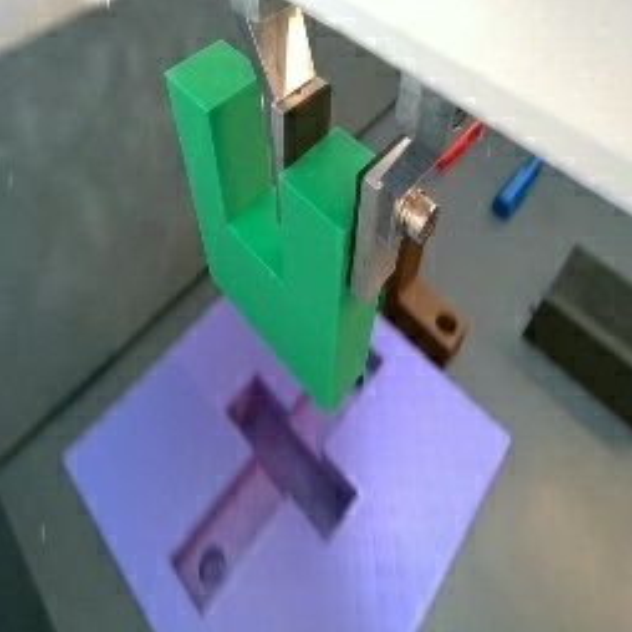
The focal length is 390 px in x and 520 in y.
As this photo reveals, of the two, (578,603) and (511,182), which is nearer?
(578,603)

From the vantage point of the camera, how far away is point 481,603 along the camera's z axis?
28.2 cm

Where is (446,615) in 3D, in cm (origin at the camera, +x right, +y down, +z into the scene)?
(9.4, 16.2, 27.8)

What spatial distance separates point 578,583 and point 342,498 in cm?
18.0

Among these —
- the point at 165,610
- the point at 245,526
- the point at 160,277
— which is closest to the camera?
the point at 165,610

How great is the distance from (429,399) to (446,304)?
0.311ft

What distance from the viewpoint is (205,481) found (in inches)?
10.48

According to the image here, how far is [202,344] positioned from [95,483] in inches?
4.14

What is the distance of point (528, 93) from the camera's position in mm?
64

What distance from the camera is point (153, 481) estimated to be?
265 mm

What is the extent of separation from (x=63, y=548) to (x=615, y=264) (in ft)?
1.864

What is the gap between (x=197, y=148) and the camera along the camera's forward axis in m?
0.182

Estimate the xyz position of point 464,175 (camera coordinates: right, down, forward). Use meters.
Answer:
(0.187, -0.133, 0.493)

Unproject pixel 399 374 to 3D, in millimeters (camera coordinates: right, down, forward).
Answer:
(65, 34, 305)

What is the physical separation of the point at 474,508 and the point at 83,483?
266mm

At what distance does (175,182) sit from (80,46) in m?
0.116

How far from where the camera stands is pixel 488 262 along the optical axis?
429 mm

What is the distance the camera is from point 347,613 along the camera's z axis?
0.232m

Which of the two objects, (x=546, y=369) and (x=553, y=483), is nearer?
(x=553, y=483)

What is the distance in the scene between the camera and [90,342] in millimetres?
354

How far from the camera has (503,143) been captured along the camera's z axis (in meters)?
0.524

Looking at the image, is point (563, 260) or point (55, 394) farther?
point (563, 260)

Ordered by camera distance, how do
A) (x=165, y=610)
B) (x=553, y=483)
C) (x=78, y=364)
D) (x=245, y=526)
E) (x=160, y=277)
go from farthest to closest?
(x=160, y=277) > (x=78, y=364) > (x=553, y=483) > (x=245, y=526) > (x=165, y=610)
